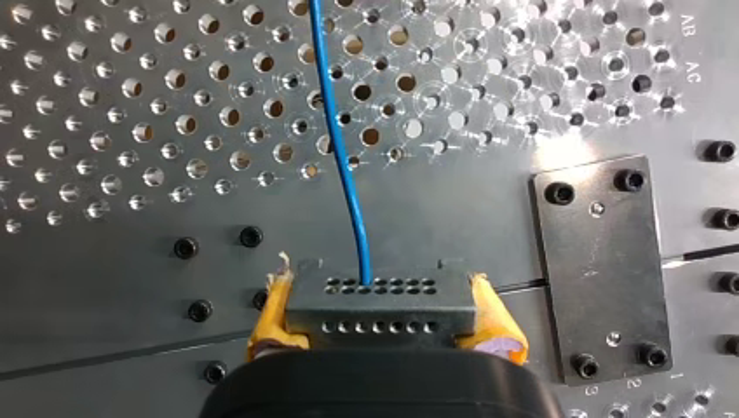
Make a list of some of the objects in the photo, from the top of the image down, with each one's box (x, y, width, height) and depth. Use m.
1. black bolt: [704, 141, 32, 21], 0.228 m
2. gray metal plate: [533, 157, 136, 228], 0.235 m
3. black bolt: [614, 169, 31, 24], 0.227 m
4. black bolt: [544, 183, 31, 23], 0.231 m
5. black bolt: [239, 226, 24, 21], 0.240 m
6. black bolt: [174, 237, 25, 23], 0.242 m
7. black bolt: [253, 289, 15, 23], 0.244 m
8. black bolt: [188, 300, 25, 22], 0.245 m
9. black bolt: [638, 343, 31, 24], 0.239 m
10. black bolt: [572, 354, 28, 26], 0.241 m
11. black bolt: [204, 361, 24, 24], 0.250 m

